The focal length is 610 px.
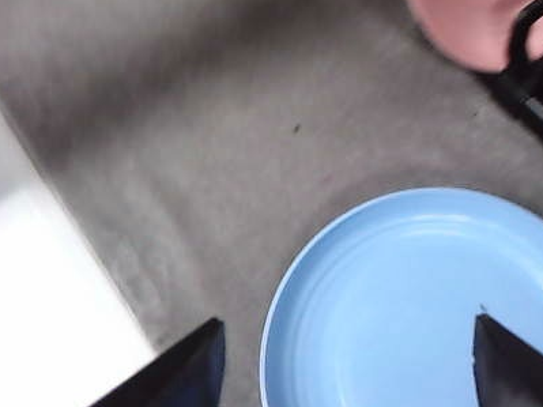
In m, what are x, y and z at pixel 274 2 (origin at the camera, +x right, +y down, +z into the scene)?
(0.002, -0.149, 0.453)

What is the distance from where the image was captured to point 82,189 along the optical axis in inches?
16.87

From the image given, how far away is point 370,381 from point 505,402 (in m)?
0.262

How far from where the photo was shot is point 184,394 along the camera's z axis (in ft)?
0.330

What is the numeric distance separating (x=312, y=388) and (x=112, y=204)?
179 millimetres

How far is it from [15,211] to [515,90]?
0.337 metres

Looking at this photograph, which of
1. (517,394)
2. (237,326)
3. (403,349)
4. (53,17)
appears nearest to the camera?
(517,394)

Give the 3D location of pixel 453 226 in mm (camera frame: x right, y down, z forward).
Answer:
(110, 14, 363)

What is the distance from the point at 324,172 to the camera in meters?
0.401

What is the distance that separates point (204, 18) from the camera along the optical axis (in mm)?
458

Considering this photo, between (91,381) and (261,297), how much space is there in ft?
0.362

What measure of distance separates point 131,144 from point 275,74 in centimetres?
11.0

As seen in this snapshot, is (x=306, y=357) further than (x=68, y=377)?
No

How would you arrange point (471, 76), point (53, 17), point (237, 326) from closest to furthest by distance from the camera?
1. point (237, 326)
2. point (471, 76)
3. point (53, 17)

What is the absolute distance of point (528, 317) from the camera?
34.0cm

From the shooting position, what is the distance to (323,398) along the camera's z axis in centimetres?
34.7

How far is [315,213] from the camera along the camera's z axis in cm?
39.3

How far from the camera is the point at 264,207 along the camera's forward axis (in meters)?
0.400

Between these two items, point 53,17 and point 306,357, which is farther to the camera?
point 53,17

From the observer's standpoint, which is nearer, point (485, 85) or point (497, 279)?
point (497, 279)

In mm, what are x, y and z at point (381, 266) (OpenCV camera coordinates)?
(67, 38, 367)

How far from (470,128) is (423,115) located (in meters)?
0.032

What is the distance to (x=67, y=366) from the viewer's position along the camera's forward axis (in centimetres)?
38.9
